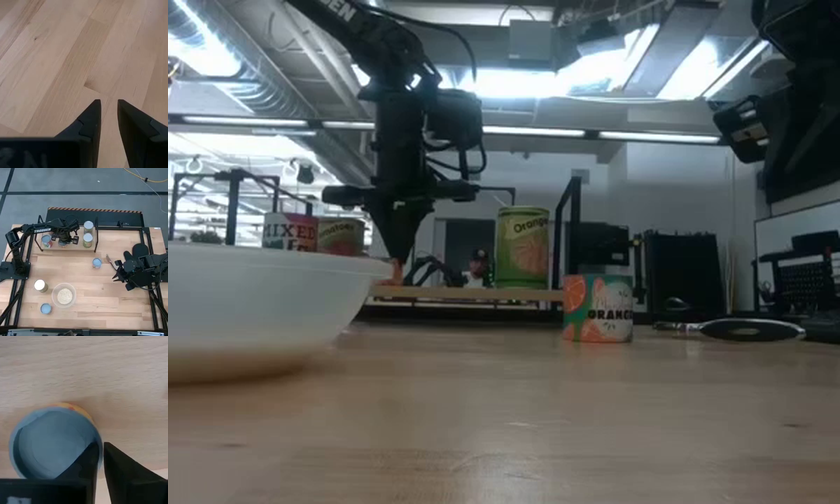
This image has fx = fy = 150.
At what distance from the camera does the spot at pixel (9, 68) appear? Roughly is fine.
around 10 inches
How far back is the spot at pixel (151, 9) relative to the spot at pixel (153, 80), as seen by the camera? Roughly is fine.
around 2 inches
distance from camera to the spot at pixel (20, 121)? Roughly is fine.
around 9 inches
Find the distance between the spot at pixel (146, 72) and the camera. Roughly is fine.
around 10 inches
